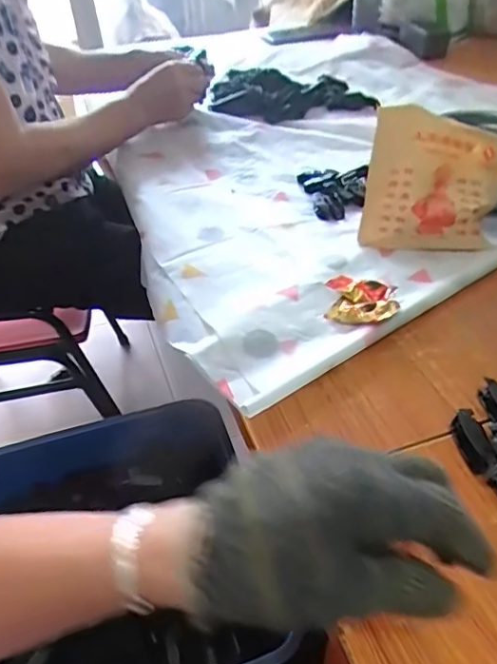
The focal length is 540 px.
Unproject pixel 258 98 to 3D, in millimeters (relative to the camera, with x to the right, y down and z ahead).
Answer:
(16, -379, 923)

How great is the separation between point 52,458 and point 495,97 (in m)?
0.91

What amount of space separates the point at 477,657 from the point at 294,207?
1.737 ft

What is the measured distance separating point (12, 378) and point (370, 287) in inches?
40.24

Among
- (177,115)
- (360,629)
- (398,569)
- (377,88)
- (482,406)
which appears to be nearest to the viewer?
(398,569)

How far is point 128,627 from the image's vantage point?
64.3 cm

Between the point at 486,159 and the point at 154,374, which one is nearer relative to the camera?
the point at 486,159

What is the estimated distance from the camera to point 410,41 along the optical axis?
1.23 metres

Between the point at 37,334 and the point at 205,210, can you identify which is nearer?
the point at 205,210

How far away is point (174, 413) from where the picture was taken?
0.87 metres

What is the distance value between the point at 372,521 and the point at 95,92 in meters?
0.95

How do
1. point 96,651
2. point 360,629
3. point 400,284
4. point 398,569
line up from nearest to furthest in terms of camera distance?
point 398,569
point 360,629
point 400,284
point 96,651

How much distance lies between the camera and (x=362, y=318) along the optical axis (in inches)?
19.45

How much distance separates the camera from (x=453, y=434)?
1.336 feet

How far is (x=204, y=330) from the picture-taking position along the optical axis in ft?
1.71

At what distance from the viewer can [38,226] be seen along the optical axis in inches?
33.43

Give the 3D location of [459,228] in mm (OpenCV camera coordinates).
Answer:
(222, -107, 575)

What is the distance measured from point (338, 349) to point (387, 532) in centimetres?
25.0

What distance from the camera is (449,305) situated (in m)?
0.53

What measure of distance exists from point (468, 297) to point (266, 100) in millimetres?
538

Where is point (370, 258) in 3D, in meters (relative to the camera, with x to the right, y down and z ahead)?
(0.133, -0.079, 0.597)

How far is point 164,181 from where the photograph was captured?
2.450ft

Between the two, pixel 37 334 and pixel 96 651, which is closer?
pixel 96 651
